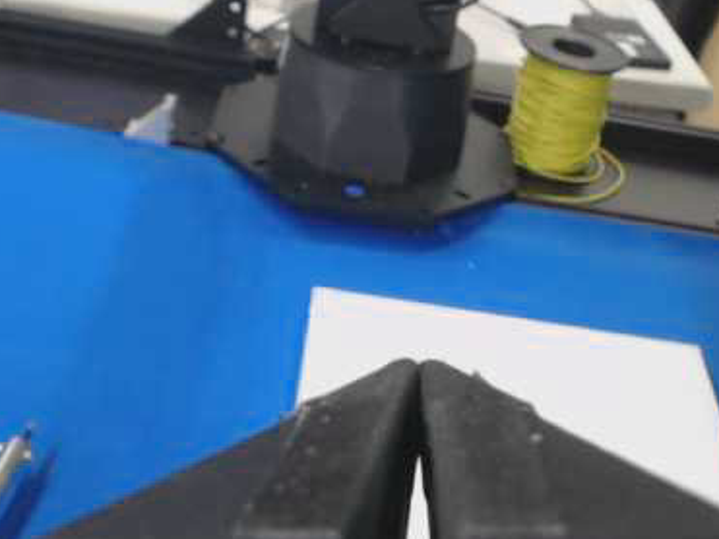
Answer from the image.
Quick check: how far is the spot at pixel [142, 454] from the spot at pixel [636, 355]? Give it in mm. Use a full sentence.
The actual distance between the spot at pixel [142, 454] and the spot at pixel [636, 355] is close to 249 millimetres.

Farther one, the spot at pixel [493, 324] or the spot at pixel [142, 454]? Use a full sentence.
Comparing the spot at pixel [493, 324] with the spot at pixel [142, 454], the object at greater depth is the spot at pixel [493, 324].

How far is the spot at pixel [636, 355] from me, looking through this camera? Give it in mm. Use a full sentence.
From the viewpoint of this photo, the spot at pixel [636, 355] is 610 millimetres away.

